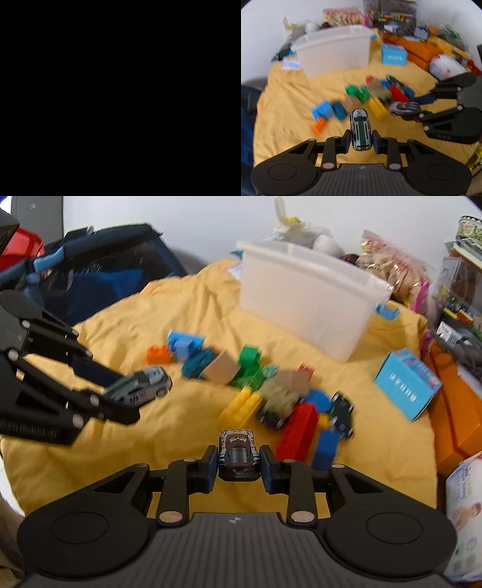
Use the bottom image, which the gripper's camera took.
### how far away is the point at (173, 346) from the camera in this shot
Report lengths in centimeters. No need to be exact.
The point at (173, 346) sits about 28 cm away.

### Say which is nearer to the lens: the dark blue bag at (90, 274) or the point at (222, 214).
The dark blue bag at (90, 274) is closer.

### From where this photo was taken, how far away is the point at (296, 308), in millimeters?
Roughly 338 mm.

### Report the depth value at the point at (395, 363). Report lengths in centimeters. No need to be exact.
About 28 cm from the camera.

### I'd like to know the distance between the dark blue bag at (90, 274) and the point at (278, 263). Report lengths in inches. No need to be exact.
~24 in

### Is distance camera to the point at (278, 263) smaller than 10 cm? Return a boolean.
False

